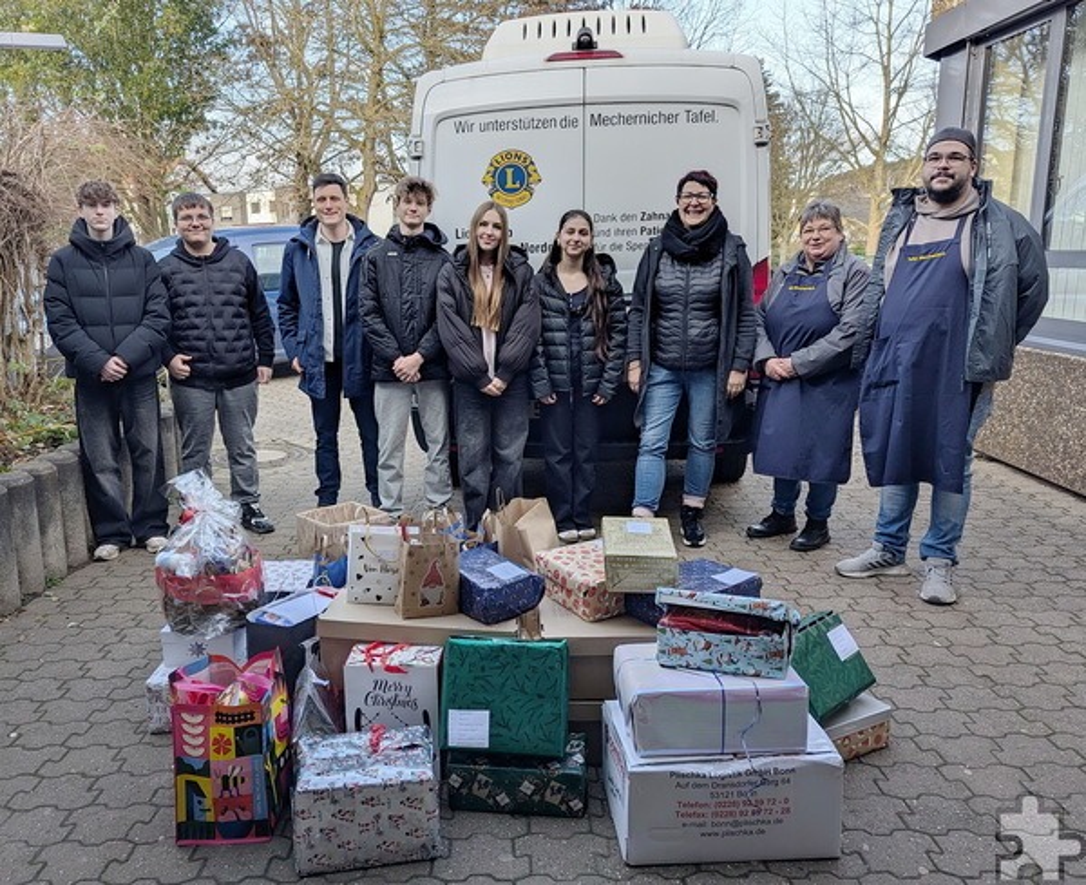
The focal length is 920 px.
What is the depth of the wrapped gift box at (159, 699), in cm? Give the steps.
Endpoints: (159, 664), (158, 735)
Physical size ~ 24.4 cm
Size in pixels = sqrt((159 - 158)**2 + (735 - 664)**2) = 71 px
Depth = focal length * physical size / size in pixels = 920 * 24.4 / 71 = 316.2 cm
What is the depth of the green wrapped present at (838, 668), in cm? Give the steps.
Endpoints: (802, 619), (848, 705)
Physical size ~ 31.5 cm
Size in pixels = sqrt((848 - 802)**2 + (705 - 619)**2) = 98 px
Depth = focal length * physical size / size in pixels = 920 * 31.5 / 98 = 295.7 cm
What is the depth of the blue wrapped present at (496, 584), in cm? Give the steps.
Endpoints: (459, 584), (544, 584)
Physical size ~ 26.5 cm
Size in pixels = 544 - 459 = 85 px
Depth = focal length * physical size / size in pixels = 920 * 26.5 / 85 = 286.8 cm
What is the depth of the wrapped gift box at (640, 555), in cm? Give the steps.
Endpoints: (603, 555), (678, 555)
Physical size ~ 22.8 cm
Size in pixels = 678 - 603 = 75 px
Depth = focal length * physical size / size in pixels = 920 * 22.8 / 75 = 279.7 cm
